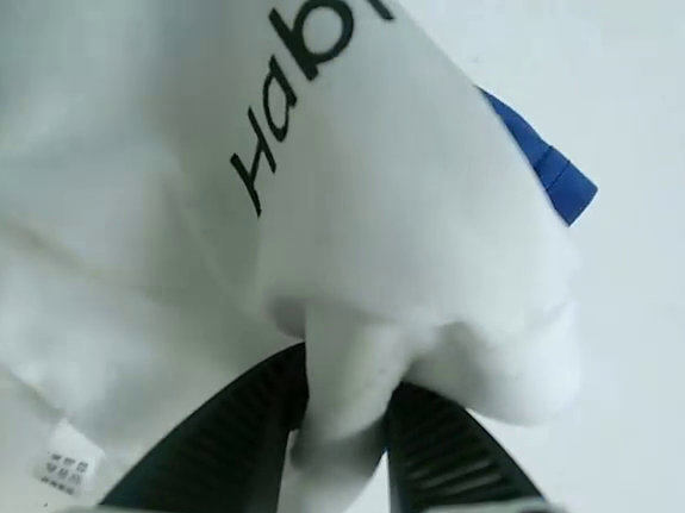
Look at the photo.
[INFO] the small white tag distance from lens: 8 in
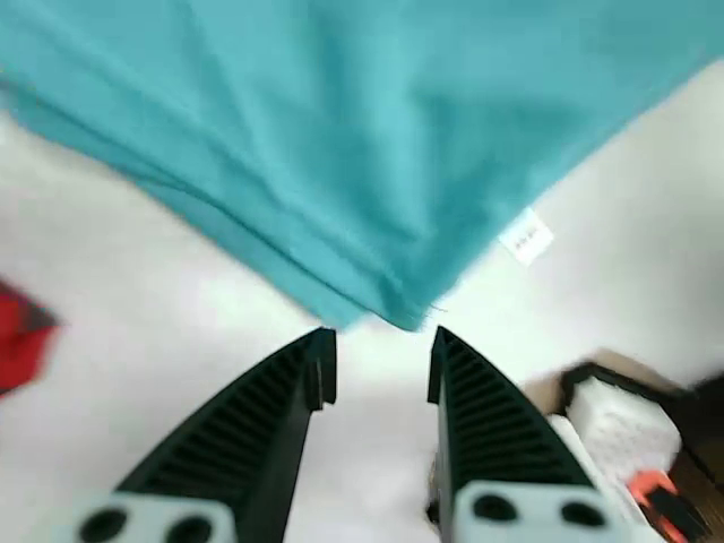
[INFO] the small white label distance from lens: 7 in
